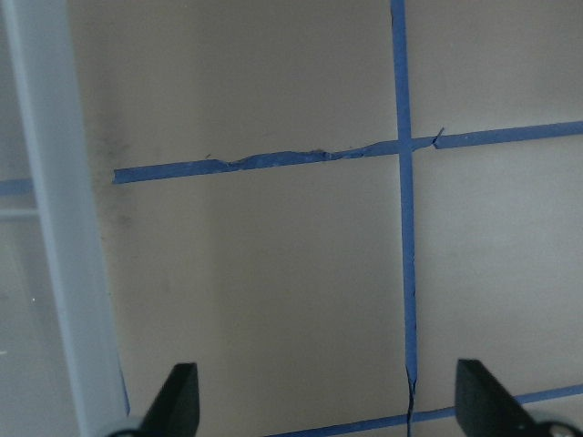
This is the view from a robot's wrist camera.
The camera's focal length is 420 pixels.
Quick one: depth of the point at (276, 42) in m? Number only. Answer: 0.287
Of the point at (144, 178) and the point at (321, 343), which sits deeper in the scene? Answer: point at (321, 343)
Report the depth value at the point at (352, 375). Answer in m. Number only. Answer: 0.354
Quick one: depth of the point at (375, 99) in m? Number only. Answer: 0.303
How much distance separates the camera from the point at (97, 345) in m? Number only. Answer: 0.324
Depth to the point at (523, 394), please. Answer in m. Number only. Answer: 0.378
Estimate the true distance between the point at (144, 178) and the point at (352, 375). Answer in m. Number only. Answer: 0.230
